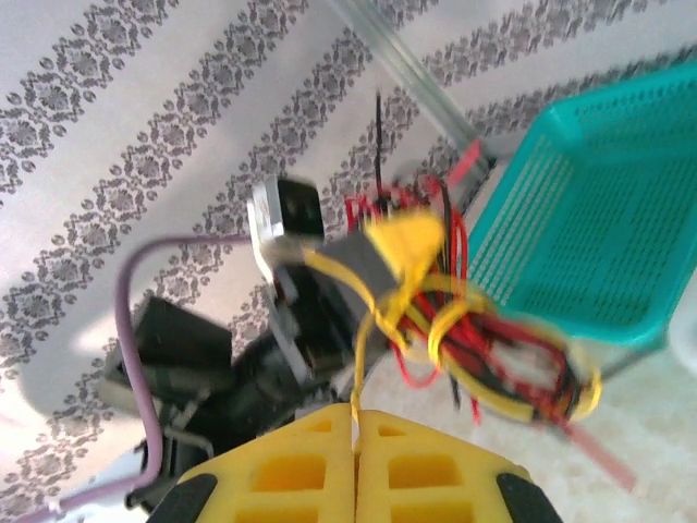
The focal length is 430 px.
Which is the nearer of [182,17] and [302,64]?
[182,17]

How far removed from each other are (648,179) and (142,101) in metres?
0.690

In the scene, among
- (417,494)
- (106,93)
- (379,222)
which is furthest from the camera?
(106,93)

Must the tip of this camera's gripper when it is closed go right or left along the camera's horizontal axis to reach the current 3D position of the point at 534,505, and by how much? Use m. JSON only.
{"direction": "right", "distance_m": 0.024}

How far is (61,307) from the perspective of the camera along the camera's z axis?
1.894ft

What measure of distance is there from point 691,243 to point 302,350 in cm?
35.3

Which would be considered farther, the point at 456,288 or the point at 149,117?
the point at 149,117

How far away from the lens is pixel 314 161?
28.77 inches

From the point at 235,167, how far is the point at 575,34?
0.514 m

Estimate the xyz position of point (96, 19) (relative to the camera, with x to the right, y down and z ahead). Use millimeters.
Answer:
(-332, -324, 557)

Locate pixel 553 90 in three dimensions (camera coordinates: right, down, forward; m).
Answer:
(0.319, -0.273, 0.662)

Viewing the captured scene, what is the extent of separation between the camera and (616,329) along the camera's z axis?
1.226 ft

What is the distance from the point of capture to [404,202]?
0.231 meters

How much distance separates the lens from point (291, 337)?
8.82 inches

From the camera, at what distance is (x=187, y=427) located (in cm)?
27.7

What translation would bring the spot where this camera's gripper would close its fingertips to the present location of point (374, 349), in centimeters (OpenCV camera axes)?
(1.3, 0.9, 13.5)

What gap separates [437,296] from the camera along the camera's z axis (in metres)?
0.229

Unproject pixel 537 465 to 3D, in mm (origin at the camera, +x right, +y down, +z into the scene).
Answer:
(202, 214, 454)

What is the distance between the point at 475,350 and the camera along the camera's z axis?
8.16 inches

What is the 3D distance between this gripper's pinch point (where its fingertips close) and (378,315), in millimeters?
121

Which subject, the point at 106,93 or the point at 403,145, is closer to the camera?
the point at 106,93

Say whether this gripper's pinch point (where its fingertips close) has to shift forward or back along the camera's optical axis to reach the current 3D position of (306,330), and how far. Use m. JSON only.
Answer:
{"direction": "forward", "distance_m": 0.132}

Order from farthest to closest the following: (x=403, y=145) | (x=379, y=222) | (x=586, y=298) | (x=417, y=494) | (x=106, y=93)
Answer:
(x=403, y=145)
(x=106, y=93)
(x=586, y=298)
(x=379, y=222)
(x=417, y=494)

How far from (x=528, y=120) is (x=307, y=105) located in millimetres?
385

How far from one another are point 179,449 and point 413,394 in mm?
427

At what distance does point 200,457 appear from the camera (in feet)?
0.917

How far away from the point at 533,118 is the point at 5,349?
0.864 metres
